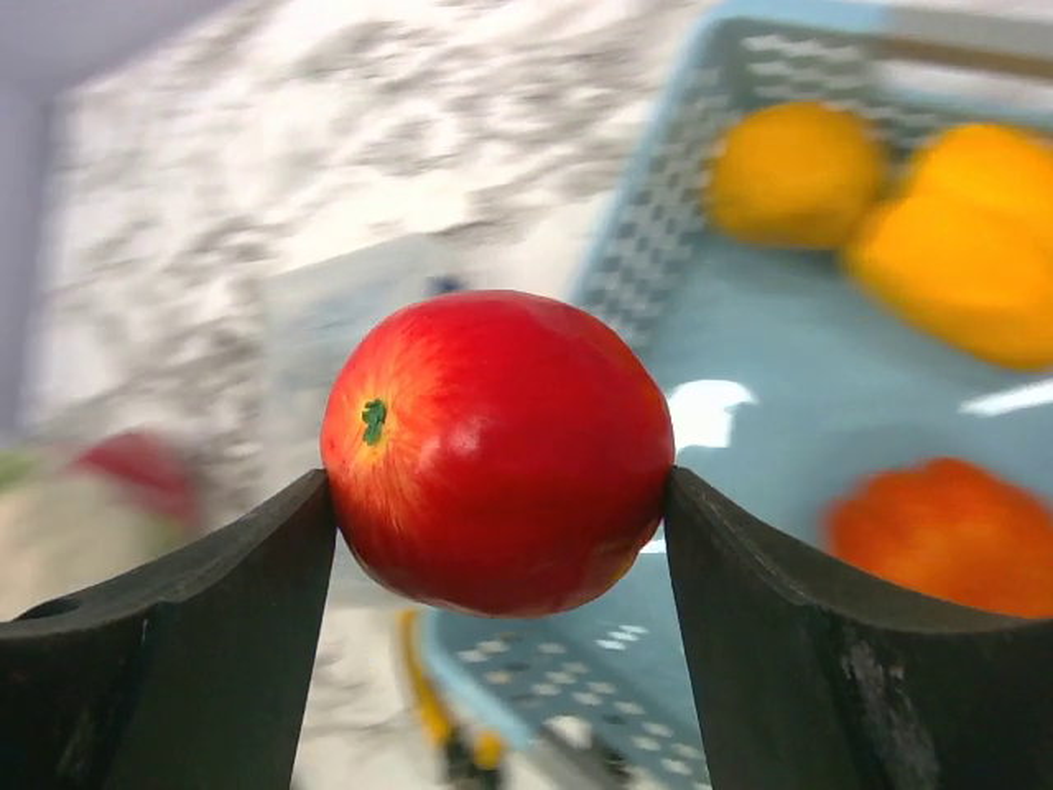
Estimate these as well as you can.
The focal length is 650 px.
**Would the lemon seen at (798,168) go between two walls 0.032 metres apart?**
No

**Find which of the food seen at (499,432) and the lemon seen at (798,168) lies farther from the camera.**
lemon

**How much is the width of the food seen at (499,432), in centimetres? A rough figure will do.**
7

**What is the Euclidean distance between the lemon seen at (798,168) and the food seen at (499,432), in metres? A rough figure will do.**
0.17

